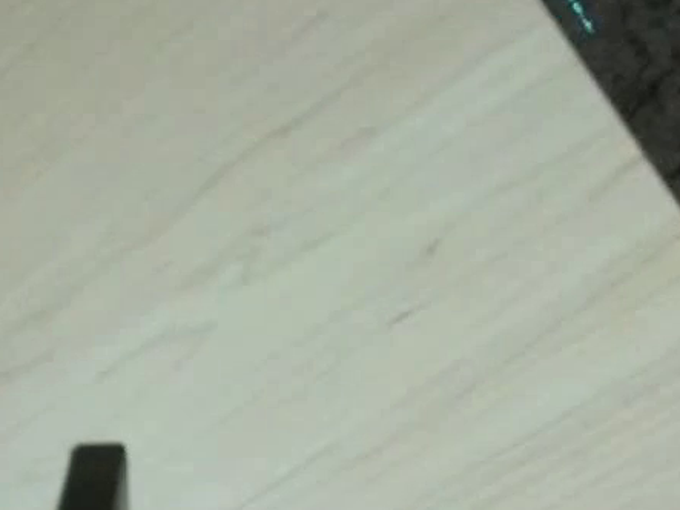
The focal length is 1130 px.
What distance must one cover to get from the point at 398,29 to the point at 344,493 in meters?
0.142

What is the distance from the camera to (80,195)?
315 mm

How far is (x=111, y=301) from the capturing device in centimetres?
32.8

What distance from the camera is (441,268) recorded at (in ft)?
1.069

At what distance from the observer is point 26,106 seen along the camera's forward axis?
306 mm

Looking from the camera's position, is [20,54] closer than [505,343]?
Yes

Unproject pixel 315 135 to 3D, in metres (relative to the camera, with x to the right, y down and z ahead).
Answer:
(-0.007, -0.032, 0.312)

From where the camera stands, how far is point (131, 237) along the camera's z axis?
32.1 centimetres

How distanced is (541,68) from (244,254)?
0.094 m

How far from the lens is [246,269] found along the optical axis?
32.4 cm

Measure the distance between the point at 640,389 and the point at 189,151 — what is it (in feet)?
0.495

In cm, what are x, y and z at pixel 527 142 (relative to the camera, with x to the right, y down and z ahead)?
(4.9, -3.0, 31.5)

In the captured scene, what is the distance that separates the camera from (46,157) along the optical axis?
31.1 cm

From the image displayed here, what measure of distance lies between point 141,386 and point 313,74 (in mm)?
107

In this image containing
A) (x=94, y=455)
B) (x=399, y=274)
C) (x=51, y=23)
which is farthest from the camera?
(x=399, y=274)

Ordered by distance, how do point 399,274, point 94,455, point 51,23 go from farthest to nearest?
point 399,274 → point 51,23 → point 94,455

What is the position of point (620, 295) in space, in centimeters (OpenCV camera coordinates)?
(7.9, 1.2, 33.2)

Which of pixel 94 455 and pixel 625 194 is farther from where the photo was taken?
pixel 625 194

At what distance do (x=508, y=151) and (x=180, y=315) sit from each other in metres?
0.104

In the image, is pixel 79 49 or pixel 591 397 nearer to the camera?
pixel 79 49

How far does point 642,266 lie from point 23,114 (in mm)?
178

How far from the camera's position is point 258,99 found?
1.010ft

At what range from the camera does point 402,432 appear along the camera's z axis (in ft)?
1.130
